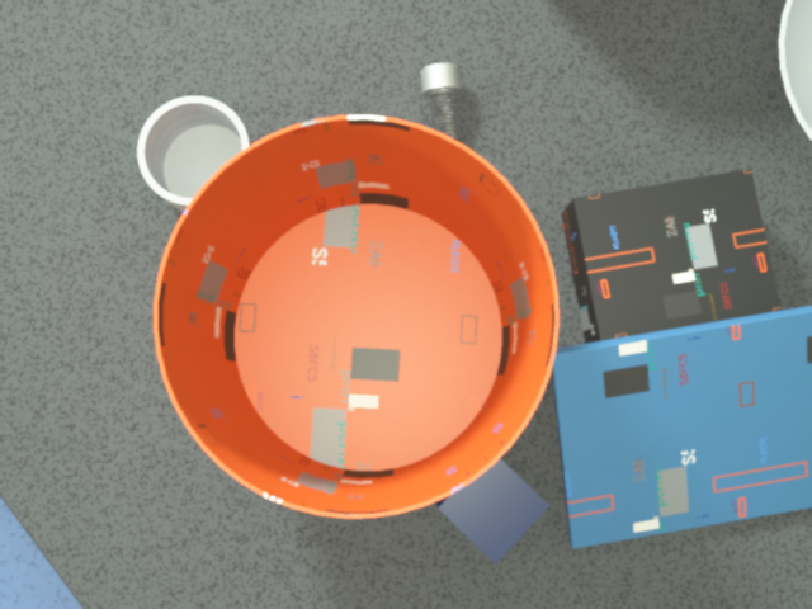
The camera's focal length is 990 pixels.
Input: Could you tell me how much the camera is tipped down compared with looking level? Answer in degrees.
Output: 84 degrees.
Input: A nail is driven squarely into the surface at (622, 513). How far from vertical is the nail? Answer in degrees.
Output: 27 degrees.
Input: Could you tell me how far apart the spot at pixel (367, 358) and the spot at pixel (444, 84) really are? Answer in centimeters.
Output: 17.4 cm.
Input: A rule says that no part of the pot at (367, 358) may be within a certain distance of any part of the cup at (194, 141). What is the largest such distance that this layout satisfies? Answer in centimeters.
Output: 2.4 cm.
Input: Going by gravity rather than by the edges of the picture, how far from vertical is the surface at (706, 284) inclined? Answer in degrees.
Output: 90 degrees.
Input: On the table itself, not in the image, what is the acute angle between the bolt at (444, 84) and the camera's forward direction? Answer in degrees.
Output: 3 degrees.
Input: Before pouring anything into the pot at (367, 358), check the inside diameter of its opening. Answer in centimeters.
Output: 18.5 cm.
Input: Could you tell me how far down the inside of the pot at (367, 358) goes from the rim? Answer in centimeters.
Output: 14.5 cm.
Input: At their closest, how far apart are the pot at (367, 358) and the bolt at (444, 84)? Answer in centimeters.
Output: 2.8 cm.
